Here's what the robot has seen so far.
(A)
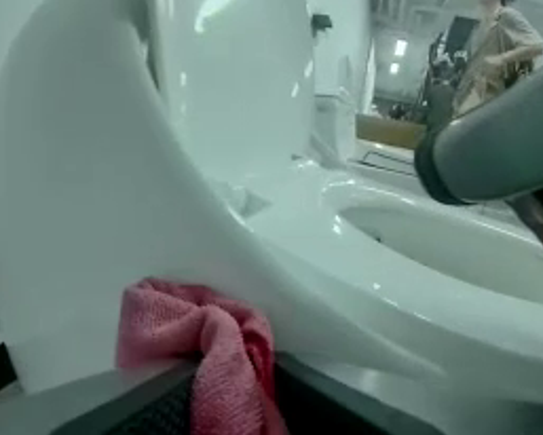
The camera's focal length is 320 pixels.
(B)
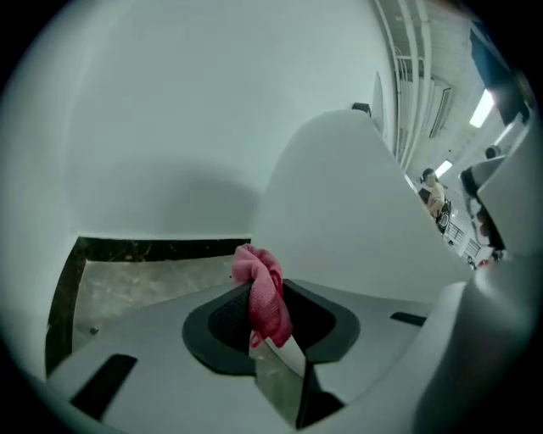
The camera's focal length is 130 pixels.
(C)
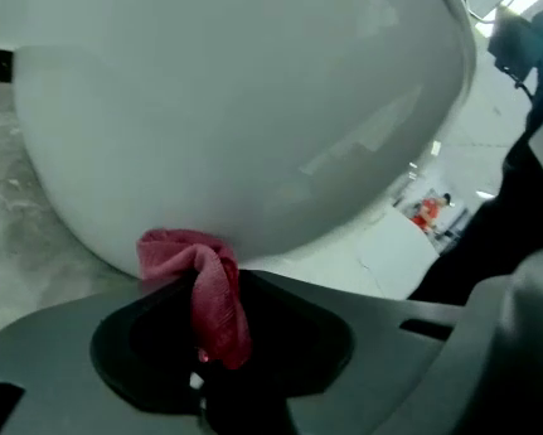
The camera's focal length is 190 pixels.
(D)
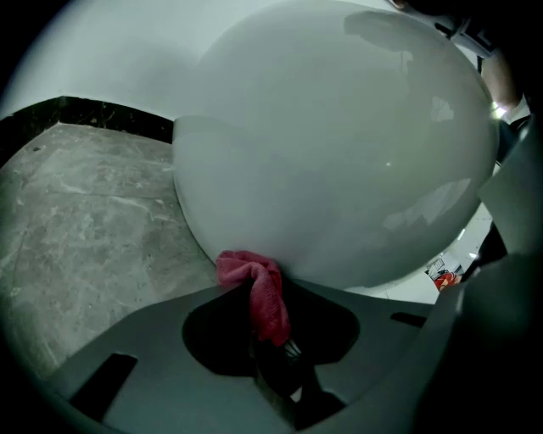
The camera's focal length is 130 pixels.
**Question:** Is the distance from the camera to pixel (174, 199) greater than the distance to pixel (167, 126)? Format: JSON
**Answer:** {"value": false}

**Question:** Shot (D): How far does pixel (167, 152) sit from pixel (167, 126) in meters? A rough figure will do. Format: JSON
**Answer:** {"value_m": 0.13}

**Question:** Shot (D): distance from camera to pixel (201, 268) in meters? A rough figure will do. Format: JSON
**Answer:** {"value_m": 0.19}

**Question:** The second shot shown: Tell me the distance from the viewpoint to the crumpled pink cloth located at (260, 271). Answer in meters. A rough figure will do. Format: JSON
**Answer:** {"value_m": 0.10}

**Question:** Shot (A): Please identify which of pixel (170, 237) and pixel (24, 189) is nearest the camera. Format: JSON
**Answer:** {"value": "pixel (170, 237)"}

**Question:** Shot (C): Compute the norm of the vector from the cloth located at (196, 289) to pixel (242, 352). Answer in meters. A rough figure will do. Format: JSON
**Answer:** {"value_m": 0.04}

